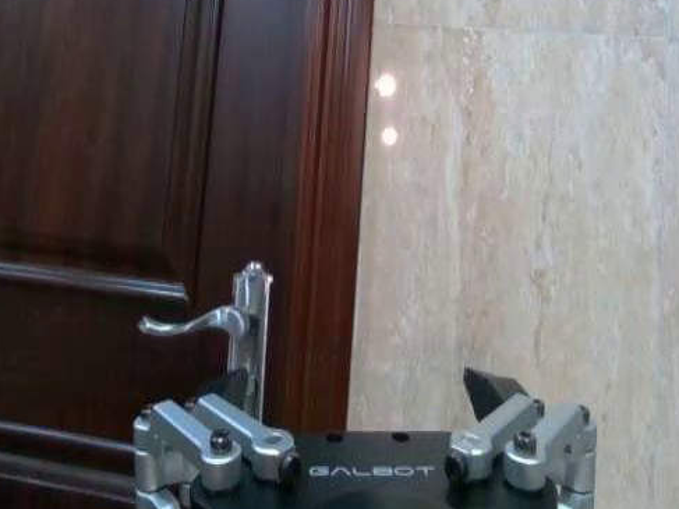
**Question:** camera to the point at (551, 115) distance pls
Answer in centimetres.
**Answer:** 36 centimeters

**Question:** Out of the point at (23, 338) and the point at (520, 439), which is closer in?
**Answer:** the point at (520, 439)

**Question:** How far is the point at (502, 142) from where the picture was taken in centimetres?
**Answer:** 36 centimeters

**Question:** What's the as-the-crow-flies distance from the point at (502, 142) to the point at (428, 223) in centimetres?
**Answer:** 8 centimeters

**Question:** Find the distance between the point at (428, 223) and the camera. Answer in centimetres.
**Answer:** 36 centimeters

